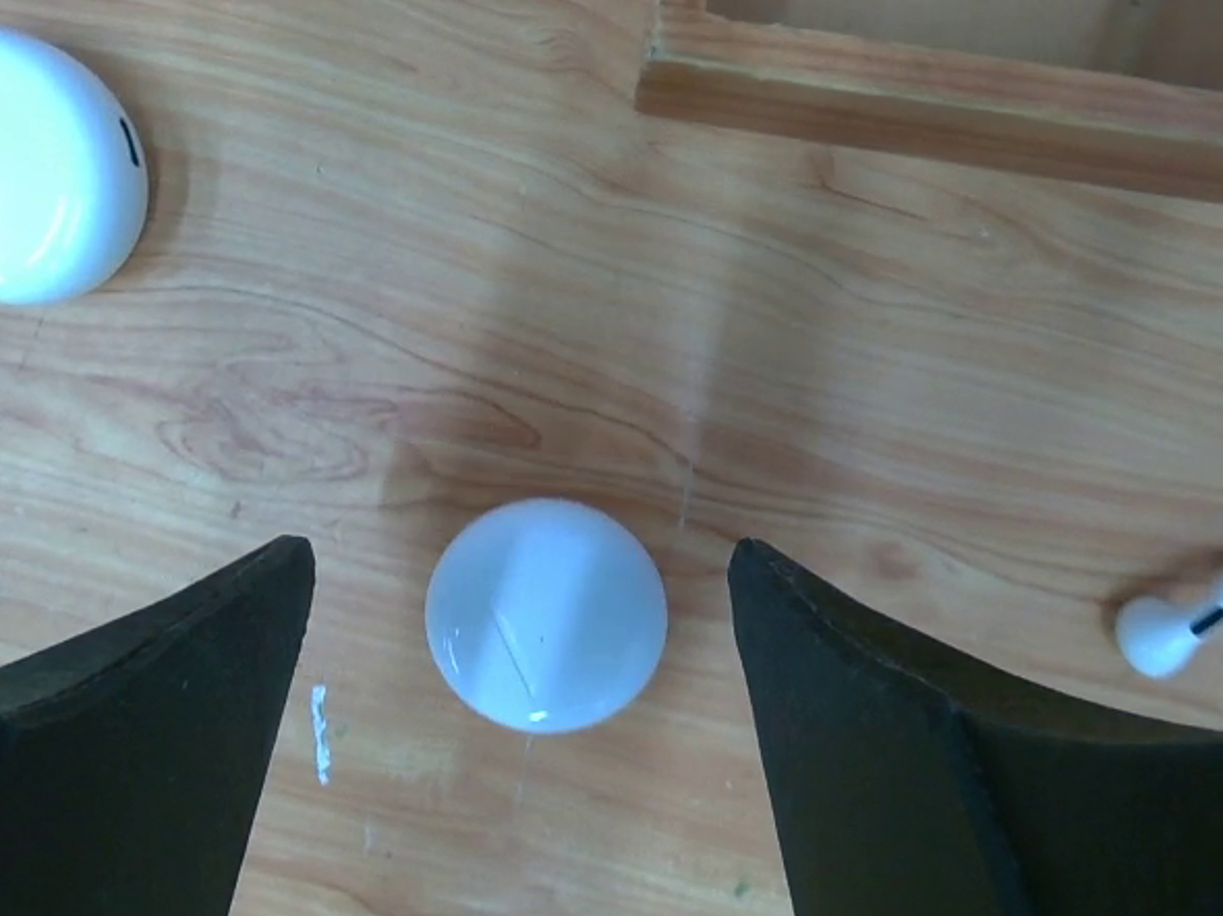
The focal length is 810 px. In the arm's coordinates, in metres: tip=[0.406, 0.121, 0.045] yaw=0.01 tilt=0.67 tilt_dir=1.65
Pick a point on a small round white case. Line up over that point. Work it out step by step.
Small round white case: at (546, 616)
Going straight down, the gripper lands at: (522, 547)
Gap right in the picture ≈ 0.005 m
Gap up in the picture ≈ -0.013 m
Picture right, in the arm's axes = (cos(yaw), sin(yaw)) = (cos(0.01), sin(0.01)) = (1.000, 0.010)
Picture up, in the arm's axes = (-sin(yaw), cos(yaw)) = (-0.010, 1.000)
Move = gap right × picture right + gap up × picture up = 0.005 × (1.000, 0.010) + (-0.013) × (-0.010, 1.000) = (0.005, -0.013) m
Goal = tip + move = (0.406, 0.121) + (0.005, -0.013) = (0.411, 0.108) m
Length of the move = √(0.005² + (-0.013)²) = 0.014 m
Lined up before moving (within 0.02 m)? 0.014 < 0.02, so yes
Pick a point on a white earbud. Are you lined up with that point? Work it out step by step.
White earbud: at (1161, 631)
Going straight down, the gripper lands at: (522, 547)
Gap right in the picture ≈ 0.131 m
Gap up in the picture ≈ -0.018 m
Picture right, in the arm's axes = (cos(yaw), sin(yaw)) = (cos(0.01), sin(0.01)) = (1.000, 0.010)
Picture up, in the arm's axes = (-sin(yaw), cos(yaw)) = (-0.010, 1.000)
Move = gap right × picture right + gap up × picture up = 0.131 × (1.000, 0.010) + (-0.018) × (-0.010, 1.000) = (0.131, -0.017) m
Goal = tip + move = (0.406, 0.121) + (0.131, -0.017) = (0.537, 0.104) m
Length of the move = √(0.131² + (-0.017)²) = 0.132 m
Lined up (within 0.02 m)? 0.132 ≥ 0.02, so no
